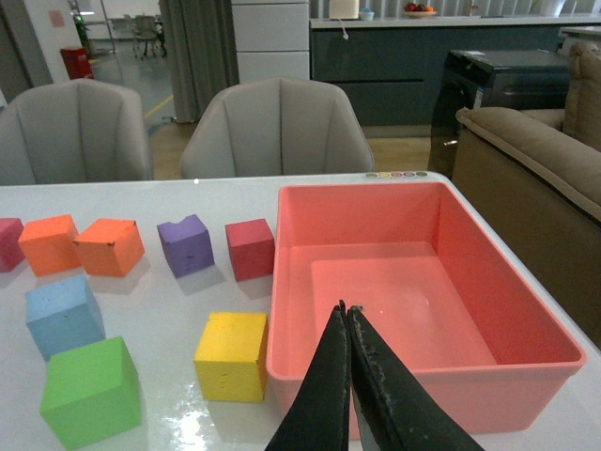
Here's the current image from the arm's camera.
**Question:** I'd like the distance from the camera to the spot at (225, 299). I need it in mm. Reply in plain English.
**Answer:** I'd estimate 502 millimetres.

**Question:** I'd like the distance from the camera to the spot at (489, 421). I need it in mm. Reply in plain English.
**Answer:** I'd estimate 327 millimetres.

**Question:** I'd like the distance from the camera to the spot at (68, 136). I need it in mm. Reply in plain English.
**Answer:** I'd estimate 1010 millimetres.

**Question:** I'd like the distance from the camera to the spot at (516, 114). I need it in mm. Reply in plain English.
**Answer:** I'd estimate 1482 millimetres.

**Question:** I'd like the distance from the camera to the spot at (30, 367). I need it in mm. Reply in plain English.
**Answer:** I'd estimate 412 millimetres.

